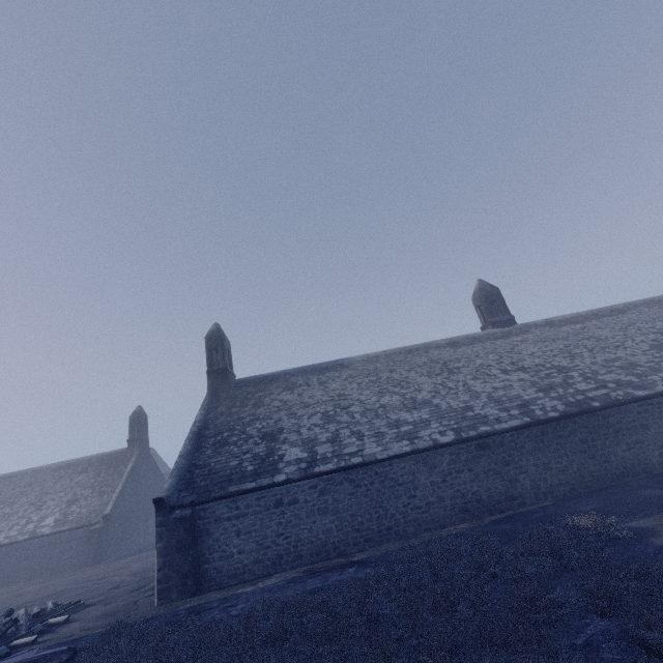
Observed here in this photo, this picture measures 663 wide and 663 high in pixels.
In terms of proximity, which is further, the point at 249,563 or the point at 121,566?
the point at 121,566

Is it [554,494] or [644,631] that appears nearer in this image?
[644,631]

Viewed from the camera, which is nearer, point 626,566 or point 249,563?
point 626,566

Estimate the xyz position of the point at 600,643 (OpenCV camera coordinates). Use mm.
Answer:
(3681, 4277, 4539)

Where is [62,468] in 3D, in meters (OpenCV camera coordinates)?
(-26.30, 13.43, 32.44)

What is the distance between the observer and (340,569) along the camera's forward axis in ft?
34.0

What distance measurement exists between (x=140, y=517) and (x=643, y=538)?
36.3 m

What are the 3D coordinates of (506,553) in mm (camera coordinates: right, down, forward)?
(4034, 5135, 7660)

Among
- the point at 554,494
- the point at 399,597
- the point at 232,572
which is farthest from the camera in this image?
the point at 554,494

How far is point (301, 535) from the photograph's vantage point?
12.1 metres

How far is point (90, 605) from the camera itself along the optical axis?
1309cm

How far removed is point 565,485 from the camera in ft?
42.5

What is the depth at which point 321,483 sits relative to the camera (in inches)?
502

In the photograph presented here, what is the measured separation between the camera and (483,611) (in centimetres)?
572

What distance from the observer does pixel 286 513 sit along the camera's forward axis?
12.3 meters

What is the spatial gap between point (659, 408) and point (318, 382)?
1555cm

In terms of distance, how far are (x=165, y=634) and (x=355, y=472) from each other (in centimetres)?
738

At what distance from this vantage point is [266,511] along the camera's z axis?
1235 cm

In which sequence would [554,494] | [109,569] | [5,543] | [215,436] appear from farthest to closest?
1. [5,543]
2. [109,569]
3. [215,436]
4. [554,494]

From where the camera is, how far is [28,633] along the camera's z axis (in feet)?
35.6

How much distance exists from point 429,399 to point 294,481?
7.45 meters

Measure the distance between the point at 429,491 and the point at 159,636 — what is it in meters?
9.34

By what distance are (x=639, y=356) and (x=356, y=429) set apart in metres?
15.3
